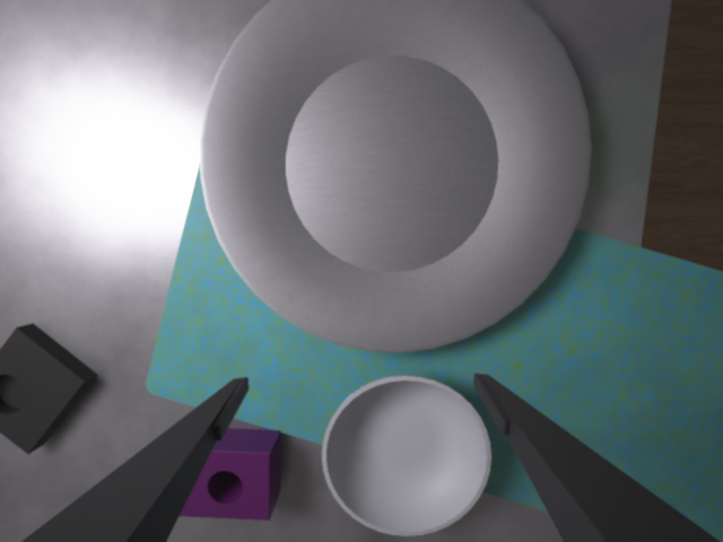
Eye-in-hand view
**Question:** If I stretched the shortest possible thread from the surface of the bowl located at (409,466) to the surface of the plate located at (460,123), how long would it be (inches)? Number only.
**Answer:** 0.6

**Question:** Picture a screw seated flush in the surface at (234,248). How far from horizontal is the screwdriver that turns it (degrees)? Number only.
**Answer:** 76

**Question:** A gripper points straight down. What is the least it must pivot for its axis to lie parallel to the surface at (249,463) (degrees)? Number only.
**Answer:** 90

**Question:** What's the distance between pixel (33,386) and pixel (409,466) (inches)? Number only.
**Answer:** 11.2

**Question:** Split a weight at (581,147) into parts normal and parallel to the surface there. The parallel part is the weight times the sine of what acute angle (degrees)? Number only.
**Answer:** 14

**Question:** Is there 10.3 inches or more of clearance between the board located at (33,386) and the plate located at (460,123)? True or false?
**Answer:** false

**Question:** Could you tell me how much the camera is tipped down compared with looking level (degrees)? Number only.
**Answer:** 84

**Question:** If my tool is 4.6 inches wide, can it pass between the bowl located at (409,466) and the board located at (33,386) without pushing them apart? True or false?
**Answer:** true

